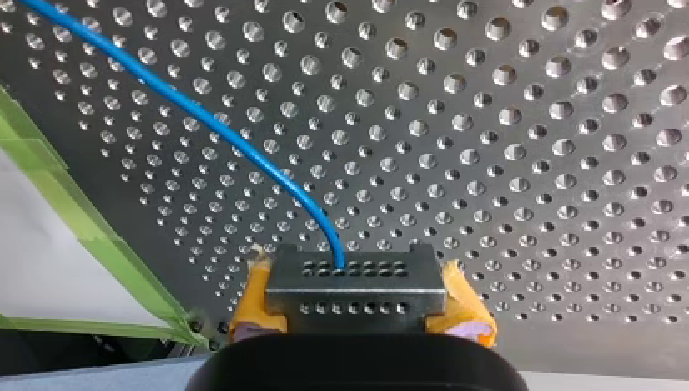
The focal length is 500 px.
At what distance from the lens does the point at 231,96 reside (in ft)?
0.83

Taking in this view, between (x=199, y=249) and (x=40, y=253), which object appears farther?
(x=40, y=253)

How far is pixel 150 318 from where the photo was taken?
18.10 inches

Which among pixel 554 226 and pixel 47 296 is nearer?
pixel 554 226

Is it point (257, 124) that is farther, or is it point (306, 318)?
point (257, 124)

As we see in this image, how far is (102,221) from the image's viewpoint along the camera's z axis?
359mm

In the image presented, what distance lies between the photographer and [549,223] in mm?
256

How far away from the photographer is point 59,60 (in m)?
0.26

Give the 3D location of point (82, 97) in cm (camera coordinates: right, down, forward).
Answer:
(-14.3, -5.3, 27.7)

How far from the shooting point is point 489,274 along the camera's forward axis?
295 mm

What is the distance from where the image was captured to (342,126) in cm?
24.6

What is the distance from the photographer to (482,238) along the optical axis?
27.7 centimetres

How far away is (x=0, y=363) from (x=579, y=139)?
86.3 centimetres

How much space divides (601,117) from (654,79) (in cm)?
2.4

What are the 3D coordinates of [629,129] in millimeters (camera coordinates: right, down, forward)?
(118, -27, 210)

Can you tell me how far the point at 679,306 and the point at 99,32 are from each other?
332 mm

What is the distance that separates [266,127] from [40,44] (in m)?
0.12

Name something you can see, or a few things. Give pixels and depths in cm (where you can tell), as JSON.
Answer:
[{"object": "green tape", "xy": [60, 181], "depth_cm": 33.7}, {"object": "blue cable", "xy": [216, 129]}, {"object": "tabletop", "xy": [558, 162], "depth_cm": 22.9}]
